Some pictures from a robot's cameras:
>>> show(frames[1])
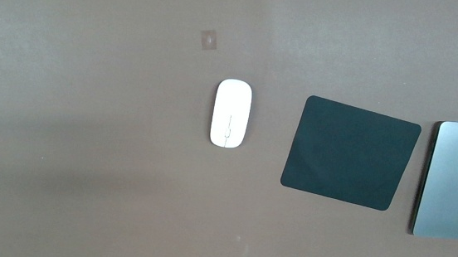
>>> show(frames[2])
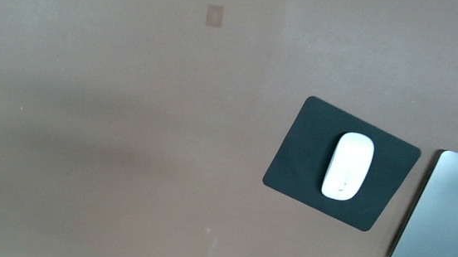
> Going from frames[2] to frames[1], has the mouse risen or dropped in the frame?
Risen.
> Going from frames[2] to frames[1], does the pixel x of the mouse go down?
Yes.
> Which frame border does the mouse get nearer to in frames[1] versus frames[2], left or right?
Left.
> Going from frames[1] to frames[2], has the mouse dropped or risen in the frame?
Dropped.
